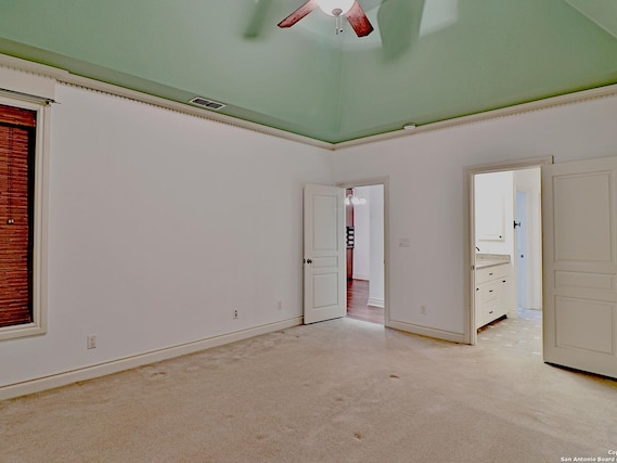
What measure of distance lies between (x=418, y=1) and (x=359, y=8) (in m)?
1.16

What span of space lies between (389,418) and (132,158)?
10.7ft

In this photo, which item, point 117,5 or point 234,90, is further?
point 234,90

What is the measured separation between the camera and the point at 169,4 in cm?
295

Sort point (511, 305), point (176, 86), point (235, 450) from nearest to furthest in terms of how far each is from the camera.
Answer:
point (235, 450) → point (176, 86) → point (511, 305)

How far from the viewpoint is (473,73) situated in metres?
3.66

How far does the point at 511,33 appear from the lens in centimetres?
329

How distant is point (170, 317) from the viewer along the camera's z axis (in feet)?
12.6

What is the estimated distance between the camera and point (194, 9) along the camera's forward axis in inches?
120

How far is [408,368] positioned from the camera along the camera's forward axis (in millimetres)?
3559

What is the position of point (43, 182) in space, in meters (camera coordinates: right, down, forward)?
(-2.23, -0.41, 3.05)

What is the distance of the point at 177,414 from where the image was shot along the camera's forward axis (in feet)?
8.69

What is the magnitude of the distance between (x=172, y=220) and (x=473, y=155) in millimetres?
3513

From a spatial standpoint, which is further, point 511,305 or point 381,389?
point 511,305

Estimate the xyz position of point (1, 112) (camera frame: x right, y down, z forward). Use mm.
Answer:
(-2455, -954, 2895)

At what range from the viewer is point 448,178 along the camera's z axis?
449cm

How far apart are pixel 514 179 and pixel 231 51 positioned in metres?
4.57

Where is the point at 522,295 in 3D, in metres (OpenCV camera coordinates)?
(3.68, 1.10, 6.28)

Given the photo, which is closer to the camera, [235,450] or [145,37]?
[235,450]

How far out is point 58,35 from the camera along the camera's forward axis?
273 centimetres

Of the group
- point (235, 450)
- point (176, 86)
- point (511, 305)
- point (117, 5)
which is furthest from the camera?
point (511, 305)

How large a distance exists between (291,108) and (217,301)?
247 cm

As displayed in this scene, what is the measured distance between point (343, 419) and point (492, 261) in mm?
4012
